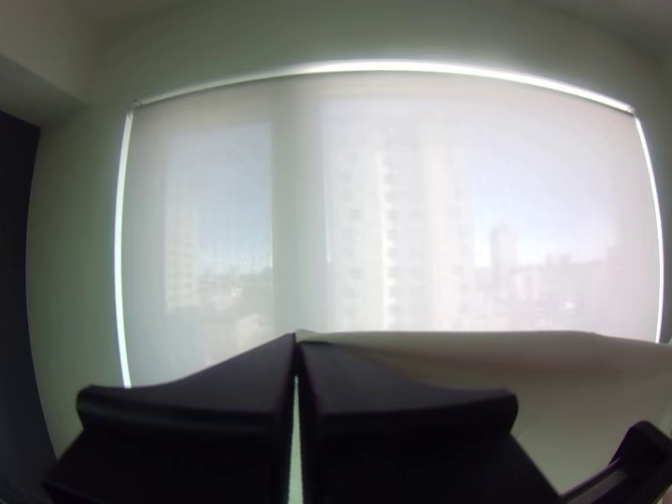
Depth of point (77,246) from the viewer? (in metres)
0.822 metres

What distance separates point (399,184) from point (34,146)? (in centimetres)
140.3 centimetres

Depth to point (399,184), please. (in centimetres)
79.6 centimetres

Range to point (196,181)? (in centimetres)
81.9 centimetres

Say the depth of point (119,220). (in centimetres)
82.6 centimetres

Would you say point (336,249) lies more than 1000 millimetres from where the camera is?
no

